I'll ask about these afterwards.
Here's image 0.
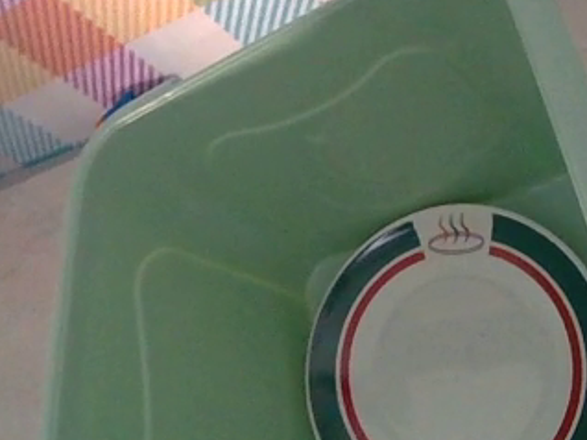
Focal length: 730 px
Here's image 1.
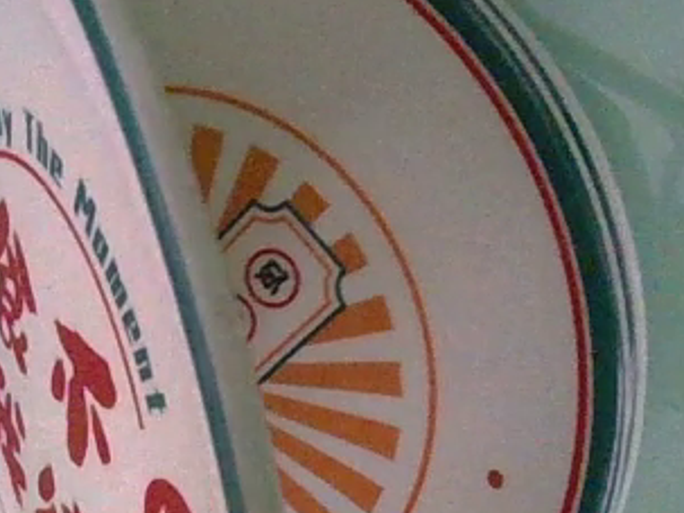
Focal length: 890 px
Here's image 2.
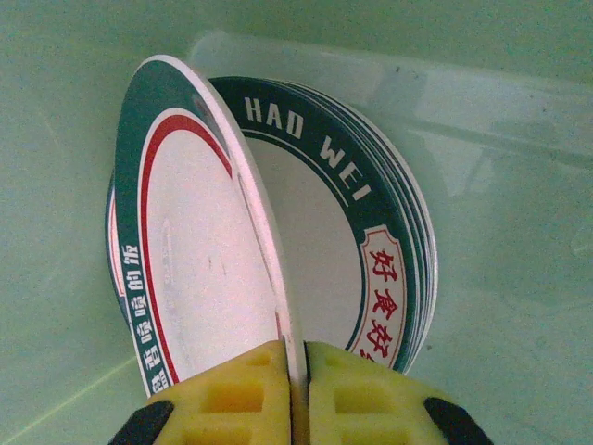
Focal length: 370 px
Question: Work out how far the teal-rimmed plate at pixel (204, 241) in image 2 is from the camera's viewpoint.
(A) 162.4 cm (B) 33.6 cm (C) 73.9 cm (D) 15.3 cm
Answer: D

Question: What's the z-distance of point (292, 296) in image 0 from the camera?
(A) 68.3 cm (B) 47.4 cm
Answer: B

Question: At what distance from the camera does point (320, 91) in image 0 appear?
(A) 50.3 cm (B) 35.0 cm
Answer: B

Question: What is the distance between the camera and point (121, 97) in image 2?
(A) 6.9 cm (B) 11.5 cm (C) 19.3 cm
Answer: C

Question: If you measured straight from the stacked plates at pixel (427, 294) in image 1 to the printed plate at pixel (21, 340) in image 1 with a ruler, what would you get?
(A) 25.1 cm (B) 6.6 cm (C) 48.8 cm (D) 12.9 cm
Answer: B

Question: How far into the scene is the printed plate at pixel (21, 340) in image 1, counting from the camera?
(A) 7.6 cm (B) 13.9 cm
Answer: B

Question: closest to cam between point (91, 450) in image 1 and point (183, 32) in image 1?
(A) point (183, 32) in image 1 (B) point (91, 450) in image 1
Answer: B

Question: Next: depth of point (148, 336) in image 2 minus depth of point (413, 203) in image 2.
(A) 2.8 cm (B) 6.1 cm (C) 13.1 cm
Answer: B

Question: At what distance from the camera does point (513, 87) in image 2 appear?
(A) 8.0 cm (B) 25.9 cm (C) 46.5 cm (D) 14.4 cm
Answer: D

